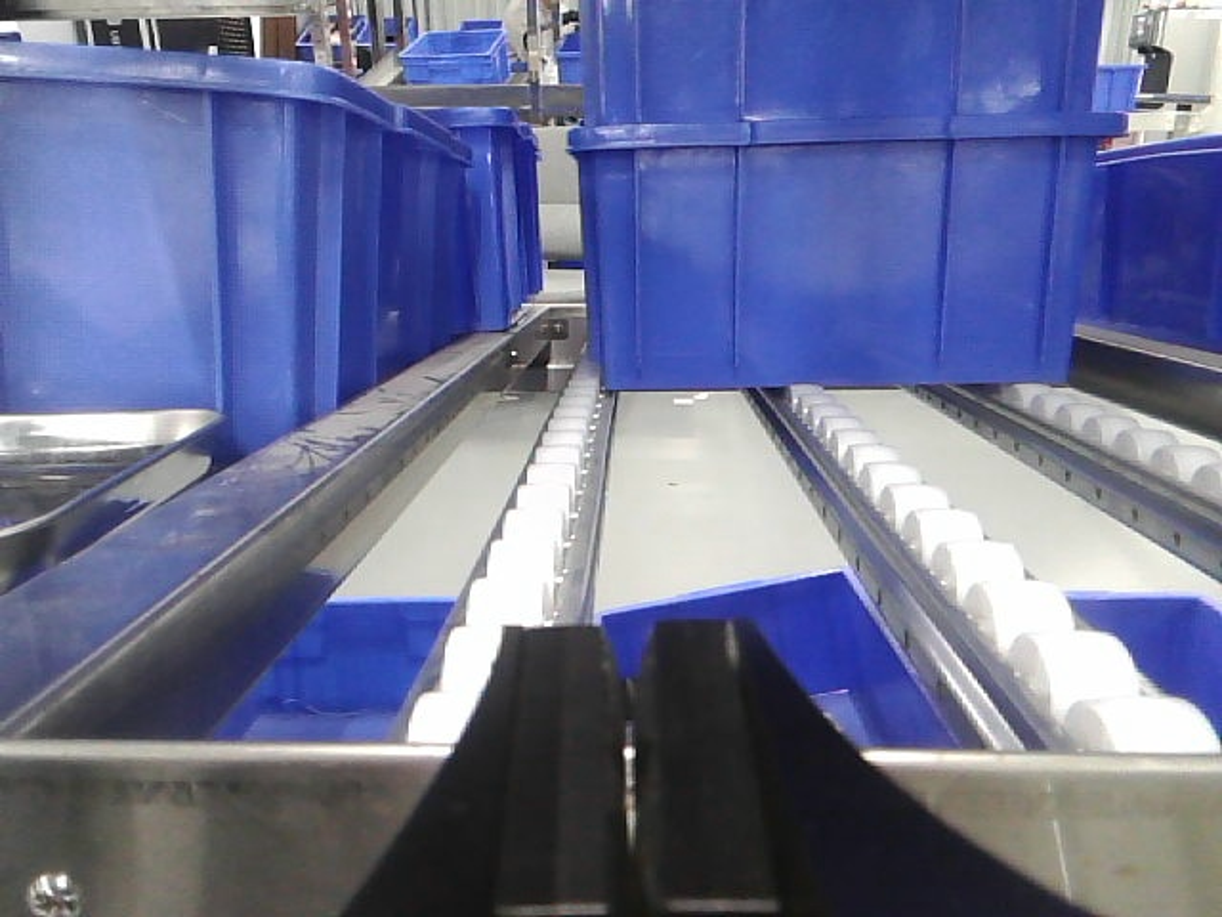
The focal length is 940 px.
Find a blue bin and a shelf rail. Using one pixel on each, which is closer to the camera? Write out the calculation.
Blue bin: at (839, 232), depth ≈ 62.5 cm
Shelf rail: at (230, 822), depth ≈ 15.8 cm
Comparison: 15.8 < 62.5
Closer: shelf rail
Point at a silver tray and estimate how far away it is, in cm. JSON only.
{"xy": [94, 447], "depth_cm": 39.4}
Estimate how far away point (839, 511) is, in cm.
46.0
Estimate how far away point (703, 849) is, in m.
0.07
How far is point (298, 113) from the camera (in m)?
0.40
